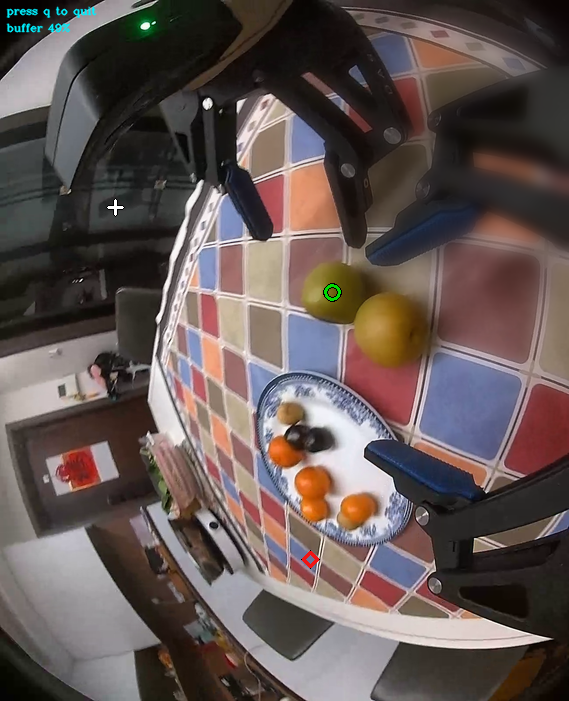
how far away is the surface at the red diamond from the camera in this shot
36.2 centimeters
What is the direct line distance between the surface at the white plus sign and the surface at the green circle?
142.1 centimeters
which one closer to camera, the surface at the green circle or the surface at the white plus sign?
The surface at the green circle
